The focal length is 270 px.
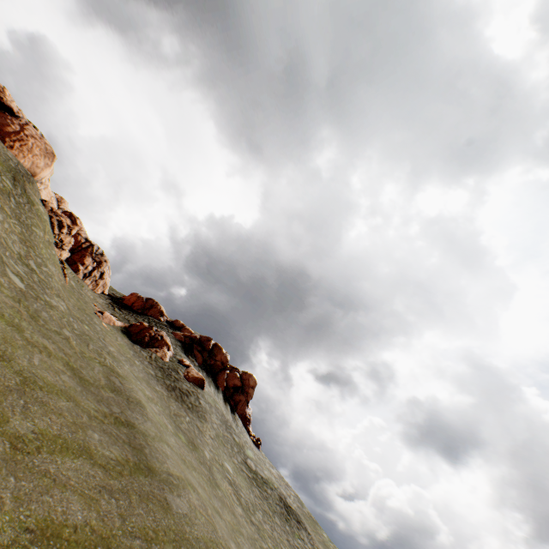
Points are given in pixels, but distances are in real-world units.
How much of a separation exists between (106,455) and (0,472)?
13.5ft

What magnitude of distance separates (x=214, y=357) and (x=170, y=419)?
891 inches

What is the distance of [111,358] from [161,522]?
557 inches

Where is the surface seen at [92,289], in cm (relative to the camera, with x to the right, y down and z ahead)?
(-2606, 215, 3925)

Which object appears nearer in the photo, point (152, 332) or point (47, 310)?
point (47, 310)

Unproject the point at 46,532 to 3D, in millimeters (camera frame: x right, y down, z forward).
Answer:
(-5020, 5682, 6051)

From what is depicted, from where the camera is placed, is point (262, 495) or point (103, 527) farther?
point (262, 495)

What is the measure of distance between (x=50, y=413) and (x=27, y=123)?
148 feet

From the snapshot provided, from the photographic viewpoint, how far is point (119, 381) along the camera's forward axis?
57.0 feet

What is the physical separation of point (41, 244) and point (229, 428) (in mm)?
25927

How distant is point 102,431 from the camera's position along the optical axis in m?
11.1

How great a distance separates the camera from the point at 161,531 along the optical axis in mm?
8492

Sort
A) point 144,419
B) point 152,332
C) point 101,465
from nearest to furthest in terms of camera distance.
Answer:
1. point 101,465
2. point 144,419
3. point 152,332

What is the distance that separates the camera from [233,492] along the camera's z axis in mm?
19953

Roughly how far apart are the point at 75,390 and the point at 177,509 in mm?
6743

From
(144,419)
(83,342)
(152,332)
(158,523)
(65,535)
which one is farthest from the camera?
(152,332)

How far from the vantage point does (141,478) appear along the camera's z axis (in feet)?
33.5

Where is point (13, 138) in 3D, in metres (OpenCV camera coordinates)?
(-31.25, -16.27, 32.84)

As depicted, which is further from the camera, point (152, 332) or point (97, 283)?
point (97, 283)

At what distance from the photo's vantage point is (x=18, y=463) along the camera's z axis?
6926 mm

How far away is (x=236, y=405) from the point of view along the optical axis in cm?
4831

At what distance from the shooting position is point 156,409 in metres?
19.4

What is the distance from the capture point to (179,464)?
13.9 meters
